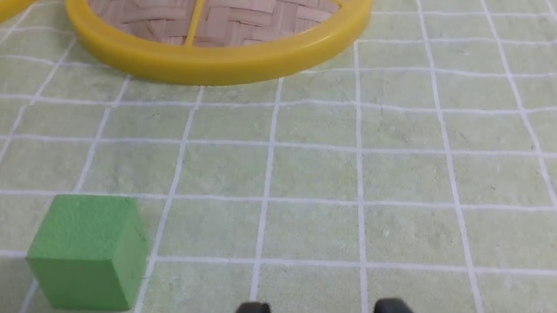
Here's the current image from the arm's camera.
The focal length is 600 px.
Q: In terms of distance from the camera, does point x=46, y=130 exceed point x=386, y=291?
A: Yes
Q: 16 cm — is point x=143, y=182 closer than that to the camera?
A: No
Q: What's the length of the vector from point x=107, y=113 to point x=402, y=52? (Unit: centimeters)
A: 19.2 cm
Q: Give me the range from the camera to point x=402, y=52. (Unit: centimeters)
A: 40.0 cm
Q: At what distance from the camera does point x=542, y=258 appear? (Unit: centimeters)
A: 26.5 cm
